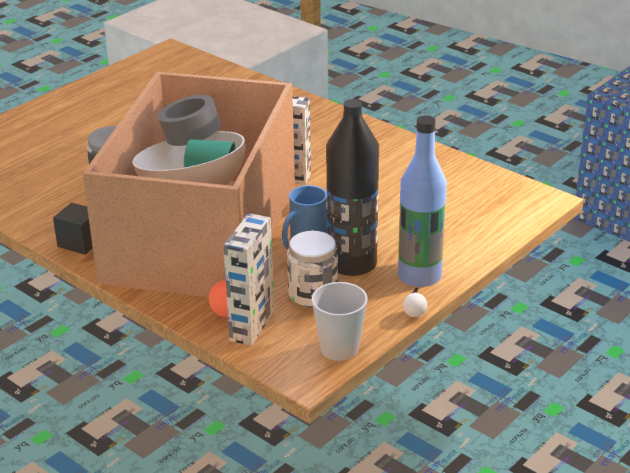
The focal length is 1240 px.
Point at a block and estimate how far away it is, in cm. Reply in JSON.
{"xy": [73, 229], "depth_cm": 219.2}
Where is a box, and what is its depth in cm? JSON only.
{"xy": [249, 278], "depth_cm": 192.1}
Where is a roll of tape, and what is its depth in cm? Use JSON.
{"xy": [189, 120], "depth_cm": 218.5}
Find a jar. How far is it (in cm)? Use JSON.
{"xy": [310, 265], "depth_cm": 202.4}
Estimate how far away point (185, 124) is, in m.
2.188
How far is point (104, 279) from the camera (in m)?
2.131
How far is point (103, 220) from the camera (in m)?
2.061
